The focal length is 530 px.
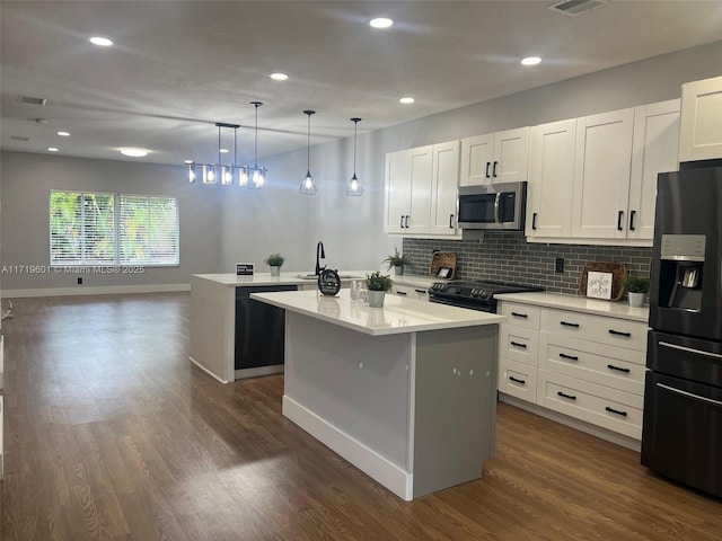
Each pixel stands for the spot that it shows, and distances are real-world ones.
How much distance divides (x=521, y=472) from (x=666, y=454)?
78cm

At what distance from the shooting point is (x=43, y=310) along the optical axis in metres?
8.34

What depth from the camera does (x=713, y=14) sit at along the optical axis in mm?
3029

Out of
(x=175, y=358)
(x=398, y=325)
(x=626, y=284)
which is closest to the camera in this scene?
(x=398, y=325)

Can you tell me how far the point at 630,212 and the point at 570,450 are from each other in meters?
1.63

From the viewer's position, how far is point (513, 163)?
4.41 metres

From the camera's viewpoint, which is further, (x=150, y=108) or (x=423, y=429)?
(x=150, y=108)

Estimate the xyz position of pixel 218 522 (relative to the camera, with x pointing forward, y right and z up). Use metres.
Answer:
(2.48, -0.67, -1.18)

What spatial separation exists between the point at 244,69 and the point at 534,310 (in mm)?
2906

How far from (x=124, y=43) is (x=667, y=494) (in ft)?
14.2

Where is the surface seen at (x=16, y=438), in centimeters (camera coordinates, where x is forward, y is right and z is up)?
(338, -219, -107)

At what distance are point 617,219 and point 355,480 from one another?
2472mm

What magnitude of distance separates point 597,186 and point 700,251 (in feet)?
3.75

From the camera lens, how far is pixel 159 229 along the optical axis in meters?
10.9

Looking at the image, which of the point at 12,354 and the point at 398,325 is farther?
the point at 12,354

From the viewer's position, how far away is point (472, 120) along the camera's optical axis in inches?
209

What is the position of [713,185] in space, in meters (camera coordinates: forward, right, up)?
(2.73, 1.81, 0.44)

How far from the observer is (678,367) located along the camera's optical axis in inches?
113

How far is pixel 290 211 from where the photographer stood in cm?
868

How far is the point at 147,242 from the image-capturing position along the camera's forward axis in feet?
35.4

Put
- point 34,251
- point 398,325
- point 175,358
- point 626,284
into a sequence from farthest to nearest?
1. point 34,251
2. point 175,358
3. point 626,284
4. point 398,325

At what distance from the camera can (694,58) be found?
3.58 metres

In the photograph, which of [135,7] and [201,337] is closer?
[135,7]
